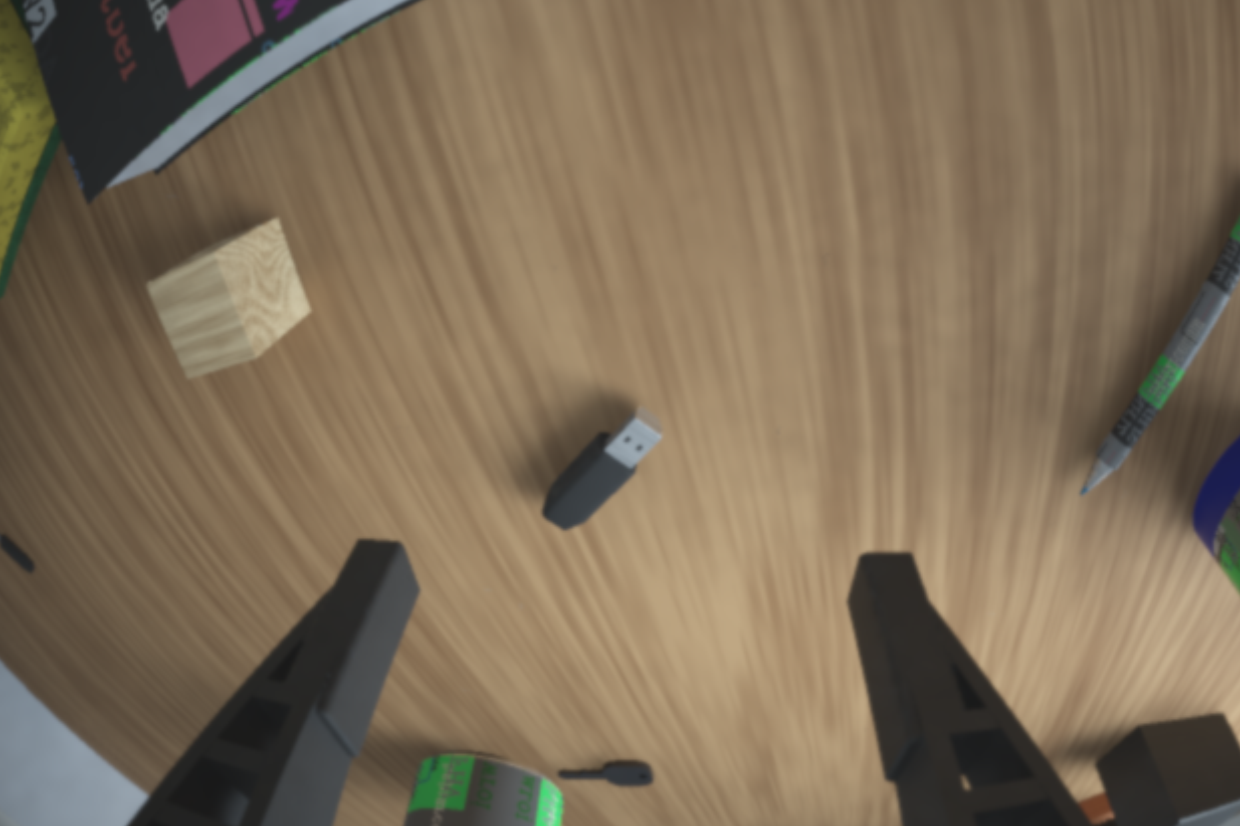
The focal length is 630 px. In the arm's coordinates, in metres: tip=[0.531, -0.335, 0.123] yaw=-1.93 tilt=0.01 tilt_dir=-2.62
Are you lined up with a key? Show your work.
Key: pixel (615, 772)
Spot straight below the gripper: (645, 404)
Error right in the image ≈ -0.020 m
Error up in the image ≈ -0.186 m
Image right, in the arm's axes = (cos(yaw), sin(yaw)) = (cos(-1.93), sin(-1.93)) = (-0.352, -0.936)
Image up, in the arm's axes = (-sin(yaw), cos(yaw)) = (0.936, -0.352)
Move = error right × image right + error up × image up = -0.020 × (-0.352, -0.936) + (-0.186) × (0.936, -0.352) = (-0.167, 0.084) m
Goal = tip + move = (0.531, -0.335) + (-0.167, 0.084) = (0.364, -0.251) m
Distance to move = √((-0.167)² + 0.084²) = 0.187 m
Lined up (within 0.02 m)? 0.187 ≥ 0.02, so no
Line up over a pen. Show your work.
Pen: pixel (1186, 334)
Spot straight below the gripper: (645, 404)
Error right in the image ≈ 0.142 m
Error up in the image ≈ 0.032 m
Image right, in the arm's axes = (cos(yaw), sin(yaw)) = (cos(-1.93), sin(-1.93)) = (-0.352, -0.936)
Image up, in the arm's axes = (-sin(yaw), cos(yaw)) = (0.936, -0.352)
Move = error right × image right + error up × image up = 0.142 × (-0.352, -0.936) + 0.032 × (0.936, -0.352) = (-0.020, -0.144) m
Goal = tip + move = (0.531, -0.335) + (-0.020, -0.144) = (0.511, -0.479) m
Distance to move = √((-0.020)² + (-0.144)²) = 0.145 m
Lined up already (within 0.02 m)? 0.145 ≥ 0.02, so no
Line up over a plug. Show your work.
Plug: pixel (599, 471)
Spot straight below the gripper: (645, 404)
Error right in the image ≈ -0.010 m
Error up in the image ≈ -0.012 m
Image right, in the arm's axes = (cos(yaw), sin(yaw)) = (cos(-1.93), sin(-1.93)) = (-0.352, -0.936)
Image up, in the arm's axes = (-sin(yaw), cos(yaw)) = (0.936, -0.352)
Move = error right × image right + error up × image up = -0.010 × (-0.352, -0.936) + (-0.012) × (0.936, -0.352) = (-0.008, 0.014) m
Goal = tip + move = (0.531, -0.335) + (-0.008, 0.014) = (0.523, -0.321) m
Distance to move = √((-0.008)² + 0.014²) = 0.016 m
Lined up already (within 0.02 m)? 0.016 < 0.02, so yes
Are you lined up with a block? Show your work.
Block: pixel (230, 300)
Spot straight below the gripper: (645, 404)
Error right in the image ≈ -0.087 m
Error up in the image ≈ 0.042 m
Image right, in the arm's axes = (cos(yaw), sin(yaw)) = (cos(-1.93), sin(-1.93)) = (-0.352, -0.936)
Image up, in the arm's axes = (-sin(yaw), cos(yaw)) = (0.936, -0.352)
Move = error right × image right + error up × image up = -0.087 × (-0.352, -0.936) + 0.042 × (0.936, -0.352) = (0.070, 0.067) m
Goal = tip + move = (0.531, -0.335) + (0.070, 0.067) = (0.601, -0.268) m
Distance to move = √(0.070² + 0.067²) = 0.097 m
Lined up (within 0.02 m)? 0.097 ≥ 0.02, so no
